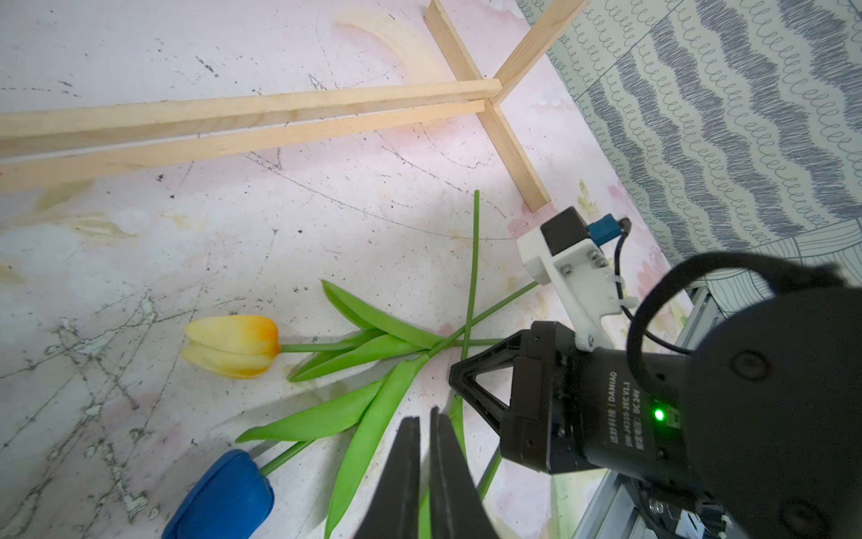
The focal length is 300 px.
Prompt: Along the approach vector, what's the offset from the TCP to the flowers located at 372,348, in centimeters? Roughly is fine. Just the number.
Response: 10

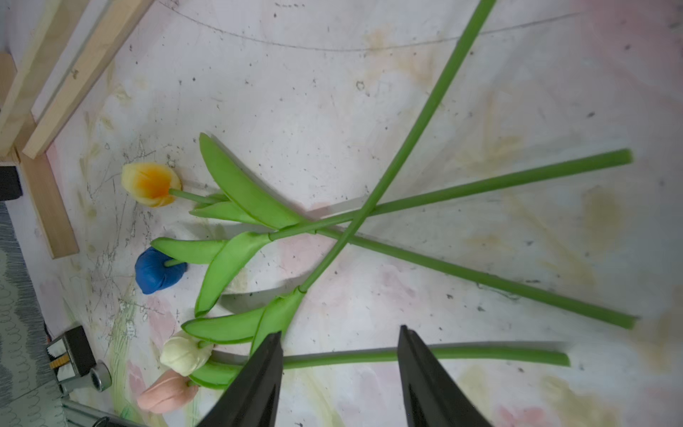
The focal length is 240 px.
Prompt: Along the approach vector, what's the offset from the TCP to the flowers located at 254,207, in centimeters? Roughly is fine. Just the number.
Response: 8

